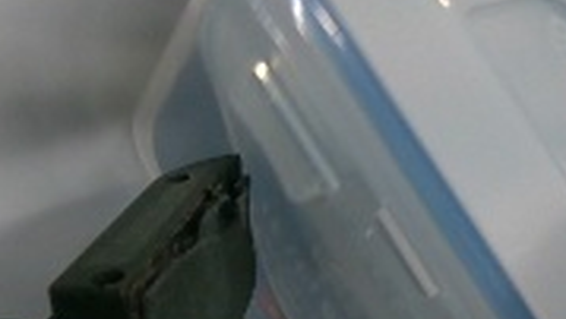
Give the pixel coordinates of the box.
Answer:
(501, 168)

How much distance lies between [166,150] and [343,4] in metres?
0.05

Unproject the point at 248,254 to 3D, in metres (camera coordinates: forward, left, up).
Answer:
(0.093, 0.004, -0.013)

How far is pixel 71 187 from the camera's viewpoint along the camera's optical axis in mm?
137

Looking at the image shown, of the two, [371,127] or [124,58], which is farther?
[124,58]

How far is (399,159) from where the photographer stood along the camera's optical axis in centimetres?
8.4

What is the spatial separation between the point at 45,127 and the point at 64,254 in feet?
0.08

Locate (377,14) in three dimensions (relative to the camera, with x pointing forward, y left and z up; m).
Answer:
(0.097, -0.014, 0.021)

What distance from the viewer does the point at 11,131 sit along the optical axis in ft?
0.45

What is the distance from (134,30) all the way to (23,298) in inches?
2.53

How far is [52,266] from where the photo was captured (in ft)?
0.42

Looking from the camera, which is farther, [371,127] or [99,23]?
[99,23]

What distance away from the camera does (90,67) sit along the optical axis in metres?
0.15

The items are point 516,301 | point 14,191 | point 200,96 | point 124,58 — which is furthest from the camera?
point 124,58

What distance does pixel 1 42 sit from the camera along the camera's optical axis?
14.6 centimetres

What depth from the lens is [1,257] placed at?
0.413 feet

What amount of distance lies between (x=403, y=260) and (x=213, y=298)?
2.3 cm

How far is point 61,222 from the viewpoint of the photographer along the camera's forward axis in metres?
0.13
